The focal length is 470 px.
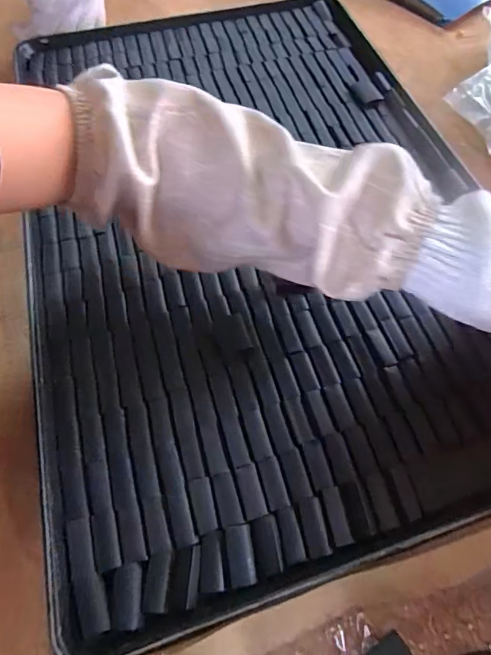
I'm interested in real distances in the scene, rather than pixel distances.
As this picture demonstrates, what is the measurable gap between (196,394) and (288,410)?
66mm

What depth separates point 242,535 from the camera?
0.975 feet

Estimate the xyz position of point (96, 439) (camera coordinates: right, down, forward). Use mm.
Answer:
(-99, 71, 330)

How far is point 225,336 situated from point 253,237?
102mm

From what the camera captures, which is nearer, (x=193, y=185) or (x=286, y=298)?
(x=193, y=185)

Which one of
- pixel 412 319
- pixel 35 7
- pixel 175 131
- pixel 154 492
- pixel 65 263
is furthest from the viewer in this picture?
pixel 35 7

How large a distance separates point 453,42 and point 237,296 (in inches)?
18.27

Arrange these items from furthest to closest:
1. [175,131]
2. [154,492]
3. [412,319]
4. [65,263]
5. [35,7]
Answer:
[35,7]
[65,263]
[412,319]
[154,492]
[175,131]

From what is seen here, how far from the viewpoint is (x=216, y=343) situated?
13.96 inches

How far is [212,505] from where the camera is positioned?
30.6 cm

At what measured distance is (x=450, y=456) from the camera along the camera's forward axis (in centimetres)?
31.5

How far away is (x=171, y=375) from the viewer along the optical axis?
345mm

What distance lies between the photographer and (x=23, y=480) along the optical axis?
0.33m

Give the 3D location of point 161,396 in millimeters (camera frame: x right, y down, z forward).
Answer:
(-58, 45, 339)

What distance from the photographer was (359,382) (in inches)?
13.27

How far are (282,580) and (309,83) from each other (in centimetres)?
47.0

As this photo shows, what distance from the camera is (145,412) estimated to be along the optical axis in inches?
13.23

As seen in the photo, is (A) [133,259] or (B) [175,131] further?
(A) [133,259]

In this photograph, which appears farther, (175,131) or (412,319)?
(412,319)

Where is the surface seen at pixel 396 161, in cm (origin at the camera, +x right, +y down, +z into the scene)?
(8.4, -9.4, 24.6)

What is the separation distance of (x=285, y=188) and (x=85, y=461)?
219mm

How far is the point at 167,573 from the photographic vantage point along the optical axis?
29.1 centimetres

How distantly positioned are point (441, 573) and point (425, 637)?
0.130ft
